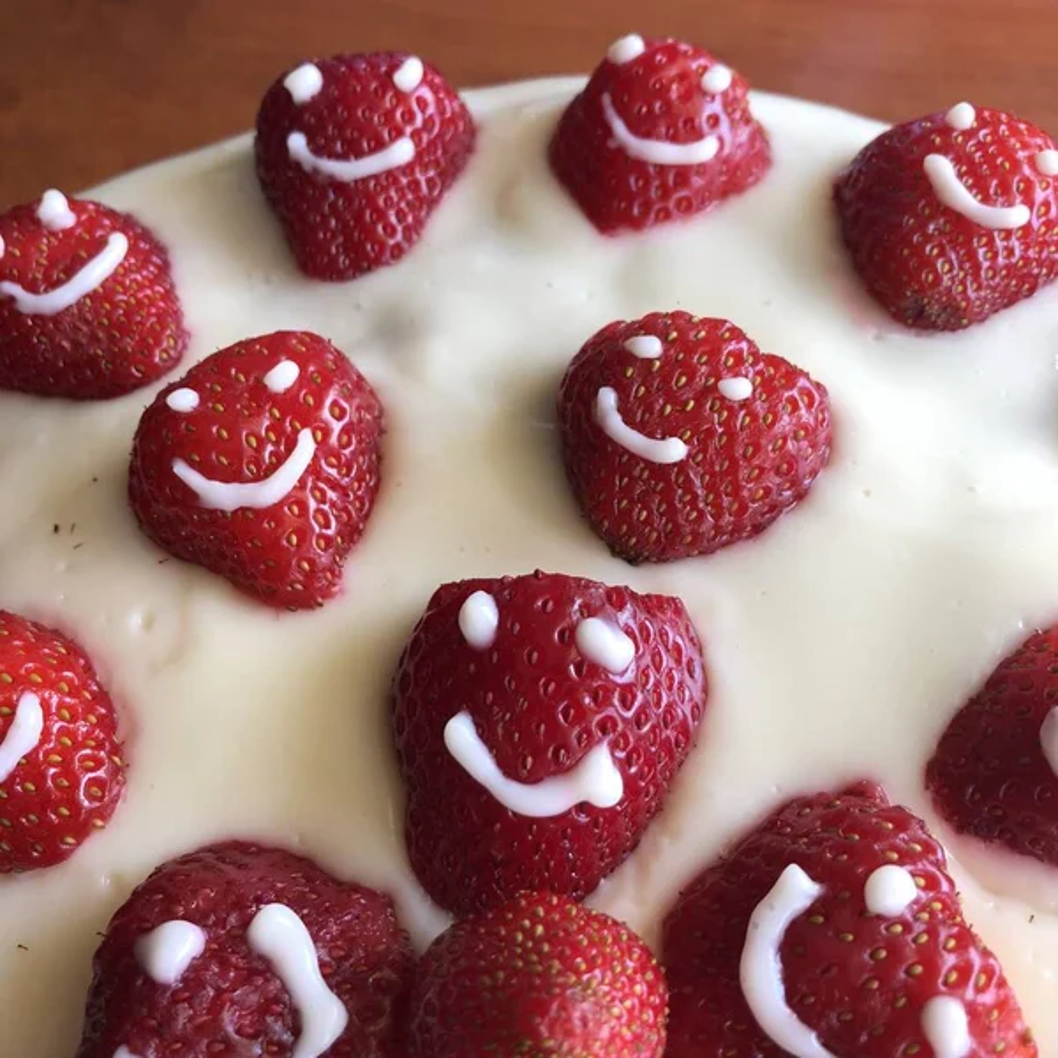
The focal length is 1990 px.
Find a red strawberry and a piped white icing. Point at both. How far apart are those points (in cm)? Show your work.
Red strawberry: pixel (538, 732), depth ~ 19.5 cm
Piped white icing: pixel (543, 792), depth ~ 19.4 cm
Offset across the image ~ 0.6 cm
Depth offset = 19.5 - 19.4 = 0.1 cm
Straight-line distance = sqrt(offset across the image**2 + depth offset**2) = sqrt(0.6**2 + 0.1**2) = 0.6 cm
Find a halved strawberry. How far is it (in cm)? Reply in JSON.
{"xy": [833, 946], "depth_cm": 18.6}
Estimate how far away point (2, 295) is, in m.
0.228
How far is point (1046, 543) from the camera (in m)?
0.214
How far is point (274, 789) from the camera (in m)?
0.210
